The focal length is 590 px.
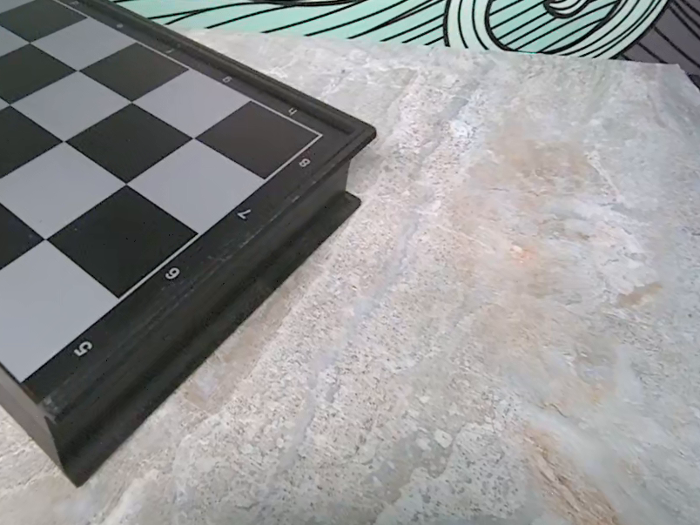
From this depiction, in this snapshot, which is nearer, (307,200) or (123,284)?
(123,284)

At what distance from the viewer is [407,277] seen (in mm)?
279

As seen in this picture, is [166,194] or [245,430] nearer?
[245,430]

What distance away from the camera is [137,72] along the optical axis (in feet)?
0.947

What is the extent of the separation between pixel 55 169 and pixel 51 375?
98mm

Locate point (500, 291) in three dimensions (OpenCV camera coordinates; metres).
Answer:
(0.062, 0.012, 0.285)

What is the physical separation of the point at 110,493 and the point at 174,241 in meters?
0.087

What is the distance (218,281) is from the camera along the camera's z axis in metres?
0.215

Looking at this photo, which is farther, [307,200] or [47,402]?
[307,200]

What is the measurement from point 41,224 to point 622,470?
0.229 m

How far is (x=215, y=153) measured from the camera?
255 millimetres

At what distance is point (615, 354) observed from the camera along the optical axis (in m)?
0.273

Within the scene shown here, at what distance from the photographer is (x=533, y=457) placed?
9.13 inches

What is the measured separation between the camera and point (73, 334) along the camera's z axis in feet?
0.595

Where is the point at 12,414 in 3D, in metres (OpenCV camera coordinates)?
(-0.122, 0.052, 0.193)

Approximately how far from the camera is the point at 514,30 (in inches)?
18.00

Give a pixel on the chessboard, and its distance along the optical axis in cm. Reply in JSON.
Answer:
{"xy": [17, 154], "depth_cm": 23.2}

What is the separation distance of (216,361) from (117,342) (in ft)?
0.171
